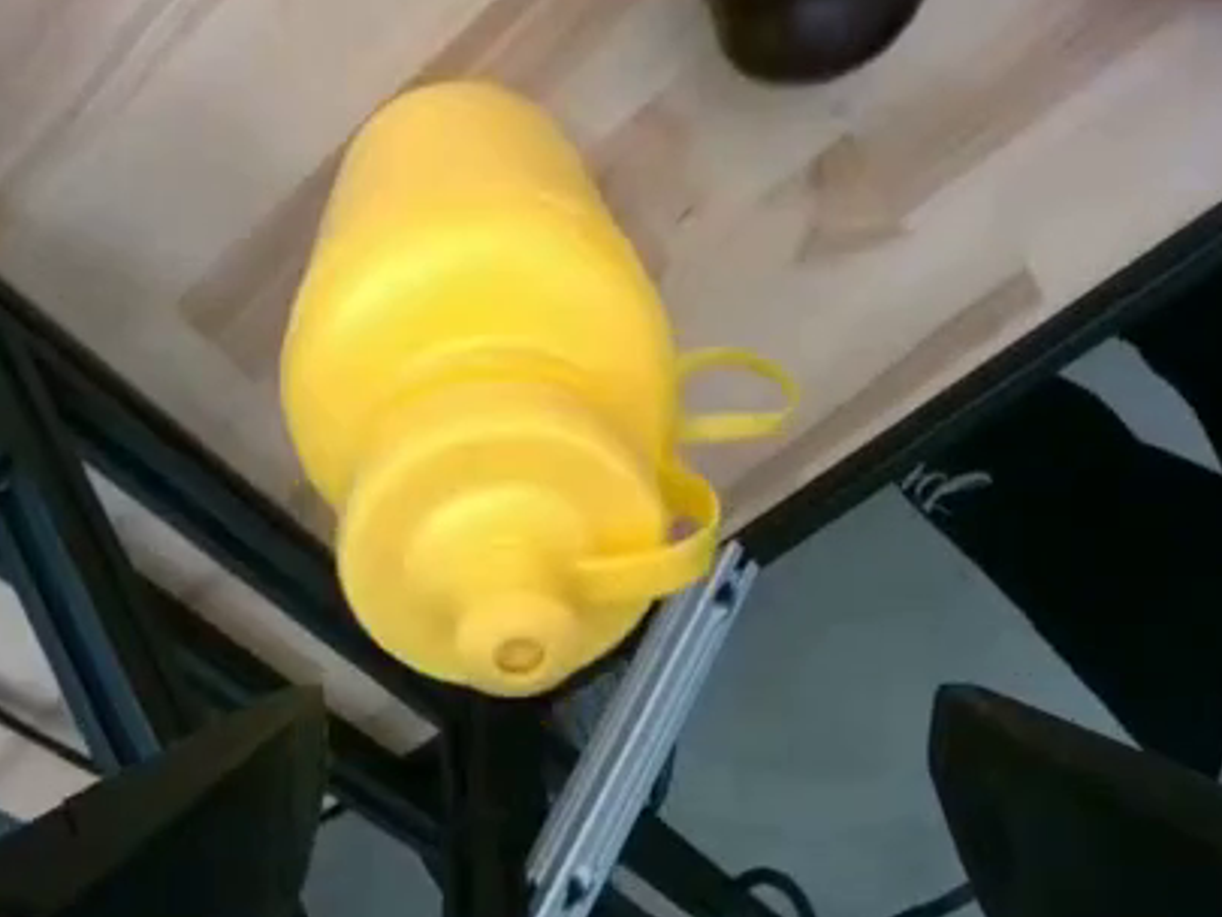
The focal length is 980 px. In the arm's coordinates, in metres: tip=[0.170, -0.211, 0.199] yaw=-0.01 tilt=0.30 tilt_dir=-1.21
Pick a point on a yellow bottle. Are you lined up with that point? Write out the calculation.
Yellow bottle: pixel (484, 372)
Spot straight below the gripper: (601, 573)
Error right in the picture ~ -0.013 m
Error up in the picture ~ 0.018 m
Picture right, in the arm's axes = (cos(yaw), sin(yaw)) = (cos(-0.01), sin(-0.01)) = (1.000, -0.010)
Picture up, in the arm's axes = (-sin(yaw), cos(yaw)) = (0.010, 1.000)
Move = error right * picture right + error up * picture up = -0.013 * (1.000, -0.010) + 0.018 * (0.010, 1.000) = (-0.013, 0.018) m
Target = tip + move = (0.170, -0.211) + (-0.013, 0.018) = (0.157, -0.193) m
Length of the move = sqrt((-0.013)**2 + 0.018**2) = 0.022 m
Lined up (within 0.02 m)? 0.022 >= 0.02, so no
